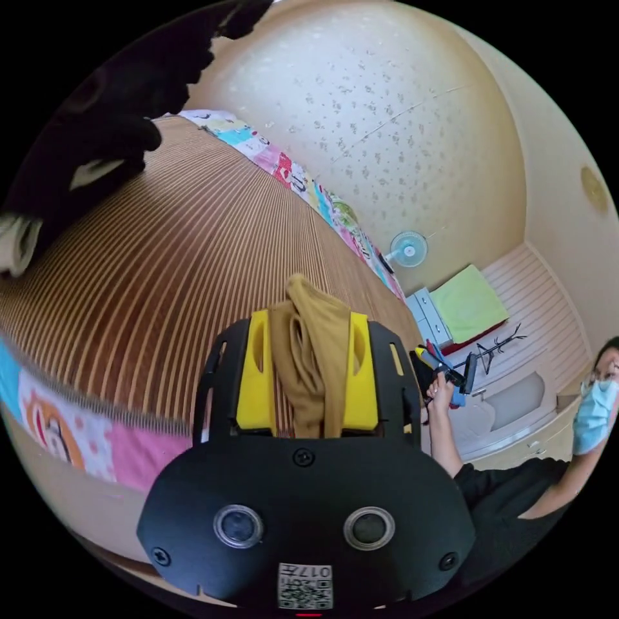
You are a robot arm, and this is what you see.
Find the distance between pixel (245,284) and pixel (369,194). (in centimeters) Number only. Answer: 161.2
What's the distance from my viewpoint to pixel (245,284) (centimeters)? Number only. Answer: 26.1
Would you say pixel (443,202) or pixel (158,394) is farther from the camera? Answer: pixel (443,202)
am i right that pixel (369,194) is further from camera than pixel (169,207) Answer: yes
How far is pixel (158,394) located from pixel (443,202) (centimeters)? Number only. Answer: 227.8
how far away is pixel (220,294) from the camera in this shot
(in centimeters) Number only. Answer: 22.1
